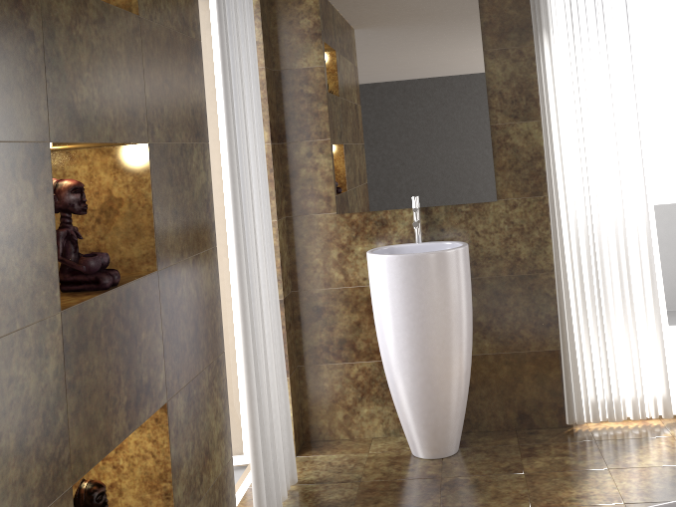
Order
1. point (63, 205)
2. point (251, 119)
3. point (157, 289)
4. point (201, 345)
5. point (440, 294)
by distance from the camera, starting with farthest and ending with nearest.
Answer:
point (440, 294), point (251, 119), point (201, 345), point (157, 289), point (63, 205)

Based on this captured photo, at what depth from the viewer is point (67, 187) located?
2128mm

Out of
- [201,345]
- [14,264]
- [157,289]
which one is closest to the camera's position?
[14,264]

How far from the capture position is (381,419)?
4270mm

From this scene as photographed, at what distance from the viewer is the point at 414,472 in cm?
380

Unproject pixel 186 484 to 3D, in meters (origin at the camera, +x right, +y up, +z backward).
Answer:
(-0.43, -0.64, -2.63)

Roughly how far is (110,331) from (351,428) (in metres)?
2.34

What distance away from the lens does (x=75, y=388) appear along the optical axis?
1937 mm

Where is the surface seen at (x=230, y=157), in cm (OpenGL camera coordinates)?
(-39, 35, -313)

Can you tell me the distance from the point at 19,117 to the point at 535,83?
9.18ft

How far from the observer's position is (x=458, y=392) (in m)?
3.86

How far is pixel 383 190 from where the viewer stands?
162 inches

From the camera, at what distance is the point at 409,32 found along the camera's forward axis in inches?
158

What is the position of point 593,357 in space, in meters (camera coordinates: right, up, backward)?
(1.18, -0.47, -4.06)

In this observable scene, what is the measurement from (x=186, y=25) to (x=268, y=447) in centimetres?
158

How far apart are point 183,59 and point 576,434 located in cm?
249

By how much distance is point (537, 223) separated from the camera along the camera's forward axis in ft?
13.3

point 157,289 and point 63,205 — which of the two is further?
point 157,289

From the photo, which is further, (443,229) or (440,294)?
(443,229)

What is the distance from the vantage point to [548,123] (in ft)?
13.0

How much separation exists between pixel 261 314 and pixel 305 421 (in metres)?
1.09

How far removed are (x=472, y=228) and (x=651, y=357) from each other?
0.99m

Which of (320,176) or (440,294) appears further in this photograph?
(320,176)
